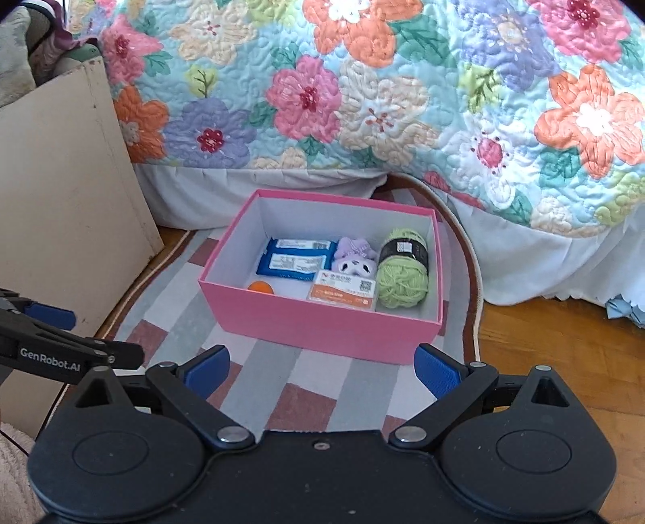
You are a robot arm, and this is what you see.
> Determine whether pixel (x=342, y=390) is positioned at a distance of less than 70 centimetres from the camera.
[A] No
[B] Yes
[B]
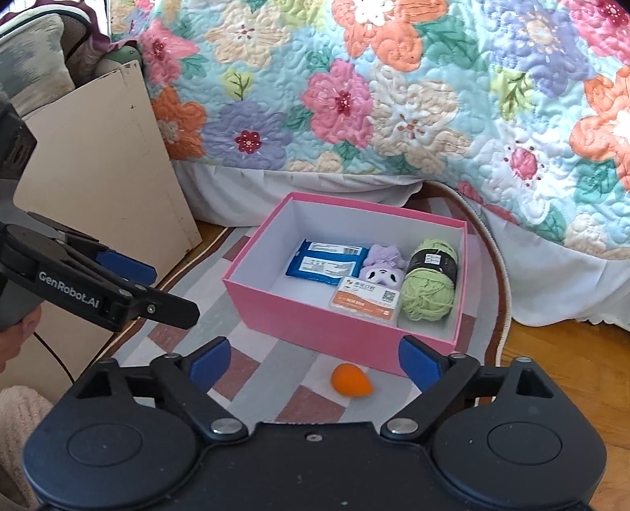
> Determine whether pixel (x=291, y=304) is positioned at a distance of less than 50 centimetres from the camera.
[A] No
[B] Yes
[B]
